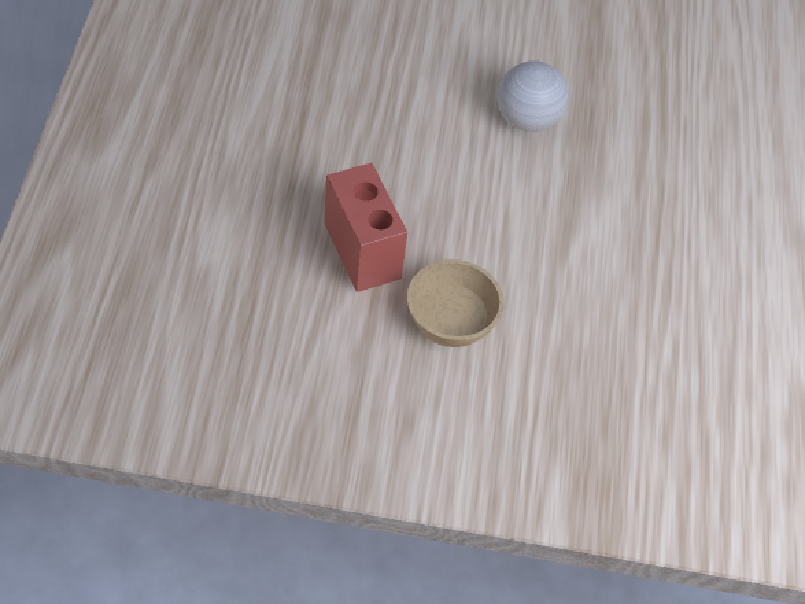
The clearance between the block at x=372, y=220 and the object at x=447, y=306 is 0.6 inches.
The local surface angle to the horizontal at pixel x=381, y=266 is 90 deg.
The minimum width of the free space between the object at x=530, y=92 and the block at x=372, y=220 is 6.3 inches.
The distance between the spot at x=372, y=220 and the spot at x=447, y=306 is 4.0 inches.
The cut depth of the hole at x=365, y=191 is 0.5 inches.
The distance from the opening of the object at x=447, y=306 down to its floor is 0.9 inches.
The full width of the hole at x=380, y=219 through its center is 0.8 inches.
